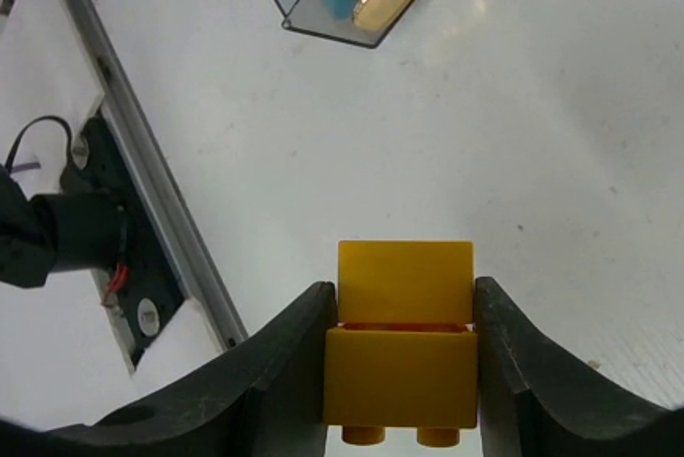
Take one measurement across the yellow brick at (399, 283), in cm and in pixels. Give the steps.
Actual span: about 3.1 cm
Endpoints: (338, 283), (473, 283)
Span in pixels = 473 - 338 = 135 px
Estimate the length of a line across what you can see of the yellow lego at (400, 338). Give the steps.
Actual span: about 4.1 cm
Endpoints: (400, 242), (400, 426)
Span in pixels = 426 - 242 = 184 px
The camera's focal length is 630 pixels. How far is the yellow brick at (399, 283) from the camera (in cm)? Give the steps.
Distance from the camera = focal length * actual span / span in pixels = 630 * 3.1 / 135 = 14.5 cm
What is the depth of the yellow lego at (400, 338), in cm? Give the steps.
Distance from the camera = focal length * actual span / span in pixels = 630 * 4.1 / 184 = 14.0 cm
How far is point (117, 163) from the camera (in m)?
0.502
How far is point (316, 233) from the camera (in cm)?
38.1
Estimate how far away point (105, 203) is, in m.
0.488
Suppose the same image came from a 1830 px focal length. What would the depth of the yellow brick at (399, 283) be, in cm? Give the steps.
Distance from the camera = focal length * actual span / span in pixels = 1830 * 3.1 / 135 = 42.0 cm
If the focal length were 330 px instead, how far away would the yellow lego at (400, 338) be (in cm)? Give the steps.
Distance from the camera = focal length * actual span / span in pixels = 330 * 4.1 / 184 = 7.4 cm
